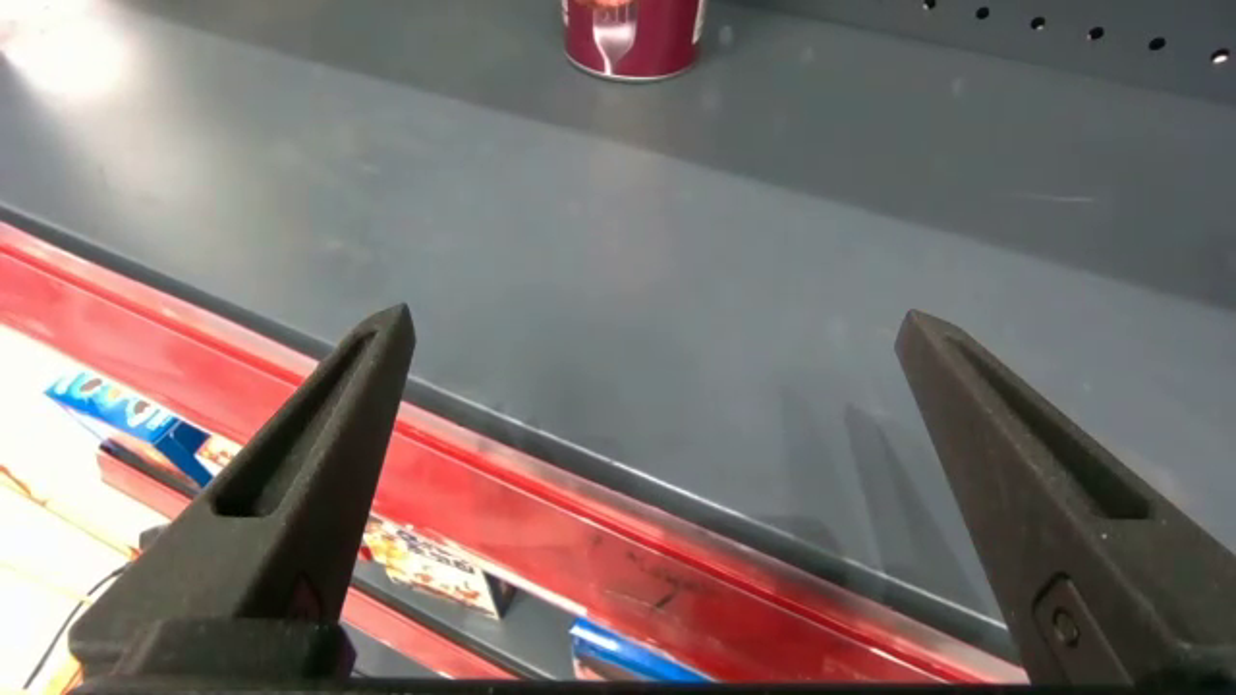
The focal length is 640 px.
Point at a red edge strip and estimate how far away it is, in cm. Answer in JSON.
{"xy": [748, 618], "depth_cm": 15.2}
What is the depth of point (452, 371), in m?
0.18
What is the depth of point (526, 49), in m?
0.29
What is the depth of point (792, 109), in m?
0.26
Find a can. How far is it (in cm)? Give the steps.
Location: (632, 37)
Opposite edges: (566, 40), (698, 40)
Size in pixels = 698 − 566 = 132 px
Physical size ≈ 5.8 cm
Distance = focal length × physical size ÷ size in pixels = 640 × 5.8 ÷ 132 = 28.1 cm
